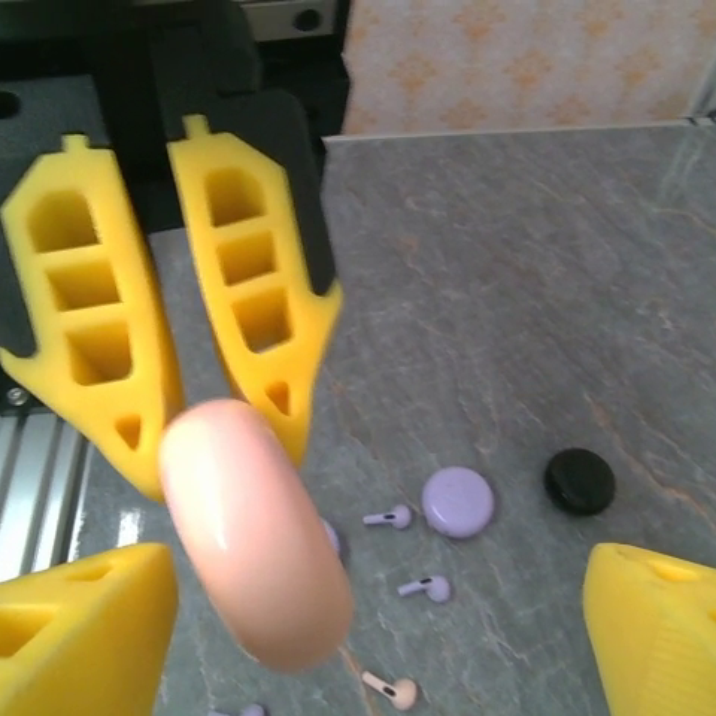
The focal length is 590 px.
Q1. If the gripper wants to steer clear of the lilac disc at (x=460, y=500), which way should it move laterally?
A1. Left

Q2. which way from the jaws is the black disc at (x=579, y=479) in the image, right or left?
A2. Right

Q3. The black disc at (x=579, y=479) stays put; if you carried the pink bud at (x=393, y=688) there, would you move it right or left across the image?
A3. Right

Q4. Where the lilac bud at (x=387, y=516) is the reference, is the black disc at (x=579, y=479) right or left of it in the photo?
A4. Right

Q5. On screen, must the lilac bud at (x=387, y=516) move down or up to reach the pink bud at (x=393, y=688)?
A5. Down

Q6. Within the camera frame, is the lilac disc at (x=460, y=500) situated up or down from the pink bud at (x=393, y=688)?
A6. Up

